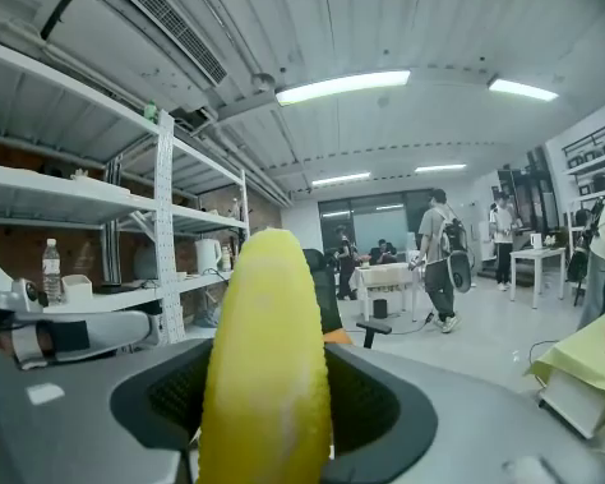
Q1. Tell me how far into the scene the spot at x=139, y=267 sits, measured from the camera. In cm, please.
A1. 100.7

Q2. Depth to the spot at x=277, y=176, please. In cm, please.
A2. 371.8

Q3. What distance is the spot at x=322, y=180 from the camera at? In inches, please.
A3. 150.8

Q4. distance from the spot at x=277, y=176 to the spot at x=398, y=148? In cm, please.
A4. 239.2

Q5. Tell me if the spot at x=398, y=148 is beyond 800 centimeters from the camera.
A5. No.

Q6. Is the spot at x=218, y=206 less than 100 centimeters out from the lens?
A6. No.

